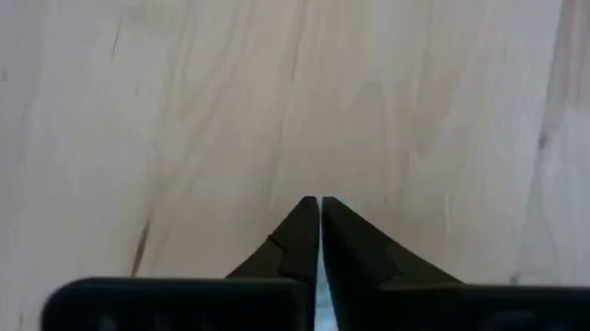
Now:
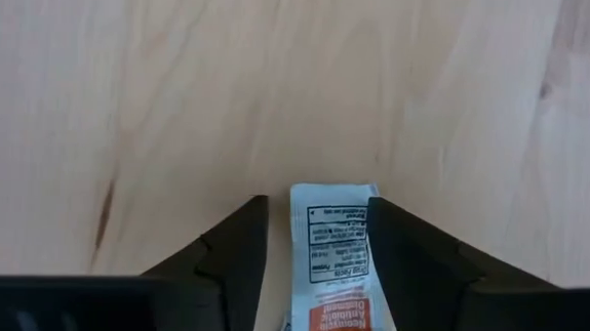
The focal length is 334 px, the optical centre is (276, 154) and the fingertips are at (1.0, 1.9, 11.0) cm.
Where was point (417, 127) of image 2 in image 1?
[421, 174]
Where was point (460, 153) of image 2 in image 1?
[464, 198]
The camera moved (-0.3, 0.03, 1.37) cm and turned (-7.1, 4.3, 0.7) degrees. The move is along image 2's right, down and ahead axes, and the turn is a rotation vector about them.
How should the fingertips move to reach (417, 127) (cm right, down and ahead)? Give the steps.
Same point in image 1: (421, 174)
Lens distortion: small
With the camera's turn undone = (421, 174) rotated by (7.1, -4.3, -0.7) degrees = (392, 131)
Disparity in x = 392 - 417 = -25 px
Pixels from centre = 392 - 276 = 116 px
Depth = (focal length × move right - pixels from centre × move ahead) / disparity = (334 × (-0.3) - 116 × 1.37) / (-25) = (-100.2 - 158.92) / (-25) = -259.12 / (-25) = 10.4 cm
Right of the camera = (x - centre x) × depth / focal length = (417 - 276) × 10.4 / 334 = 4.4 cm
Down from the camera = (y - centre y) × depth / focal length = (127 - 154) × 10.4 / 334 = -0.8 cm
From the fingertips = (right, down, depth) - fingertips = (4.4, -0.8, 10.4) - (1.0, 1.9, 11.0) = (3.4, -2.7, -0.6) cm
Is that point where the fingertips would close? no
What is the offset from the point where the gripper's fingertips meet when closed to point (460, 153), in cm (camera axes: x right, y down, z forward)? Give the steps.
Same point in image 1: (464, 198)
Lens distortion: small
With the camera's turn undone = (464, 198) rotated by (7.1, -4.3, -0.7) degrees = (431, 153)
Disparity in x = 431 - 460 = -29 px
Pixels from centre = 431 - 276 = 155 px
Depth = (focal length × move right - pixels from centre × move ahead) / disparity = (334 × (-0.3) - 155 × 1.37) / (-29) = (-100.2 - 212.35) / (-29) = -312.55 / (-29) = 10.8 cm
Right of the camera = (x - centre x) × depth / focal length = (460 - 276) × 10.8 / 334 = 5.9 cm
Down from the camera = (y - centre y) × depth / focal length = (153 - 154) × 10.8 / 334 = 0.0 cm
From the fingertips = (right, down, depth) - fingertips = (5.9, 0.0, 10.8) - (1.0, 1.9, 11.0) = (4.9, -1.9, -0.2) cm
Is that point where the fingertips would close? no
